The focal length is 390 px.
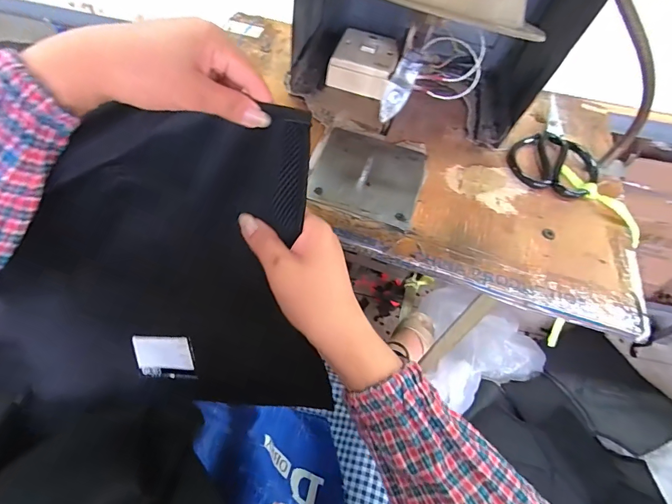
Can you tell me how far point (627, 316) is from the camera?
0.421 metres

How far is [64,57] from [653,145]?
125.0cm

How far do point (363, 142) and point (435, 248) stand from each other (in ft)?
0.560

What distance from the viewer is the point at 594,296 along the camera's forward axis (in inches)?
16.94

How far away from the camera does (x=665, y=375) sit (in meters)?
1.282

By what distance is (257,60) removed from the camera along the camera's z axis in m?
0.571

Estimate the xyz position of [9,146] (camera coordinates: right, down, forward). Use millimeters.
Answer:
(-189, -61, 204)

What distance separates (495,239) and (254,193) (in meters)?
0.286

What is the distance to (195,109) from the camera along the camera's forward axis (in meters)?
0.270

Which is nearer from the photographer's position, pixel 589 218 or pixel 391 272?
pixel 589 218

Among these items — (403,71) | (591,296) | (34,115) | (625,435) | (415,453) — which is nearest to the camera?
(34,115)

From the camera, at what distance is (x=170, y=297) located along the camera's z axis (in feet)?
1.226

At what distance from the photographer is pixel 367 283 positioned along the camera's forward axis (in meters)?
1.271

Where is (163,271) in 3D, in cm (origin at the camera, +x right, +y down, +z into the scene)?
(-17.2, 2.0, 36.6)

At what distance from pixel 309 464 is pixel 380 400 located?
263 millimetres

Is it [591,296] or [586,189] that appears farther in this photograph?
[586,189]

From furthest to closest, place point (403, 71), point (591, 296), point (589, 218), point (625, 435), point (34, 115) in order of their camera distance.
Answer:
point (625, 435)
point (589, 218)
point (591, 296)
point (403, 71)
point (34, 115)

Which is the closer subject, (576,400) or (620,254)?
(620,254)

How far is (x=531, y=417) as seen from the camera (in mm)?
1163

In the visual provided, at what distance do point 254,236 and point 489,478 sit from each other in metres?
0.231

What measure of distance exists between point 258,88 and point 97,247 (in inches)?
8.48

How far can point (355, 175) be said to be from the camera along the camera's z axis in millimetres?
472

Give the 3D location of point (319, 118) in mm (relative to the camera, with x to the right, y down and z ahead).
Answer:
(-24, -177, 513)
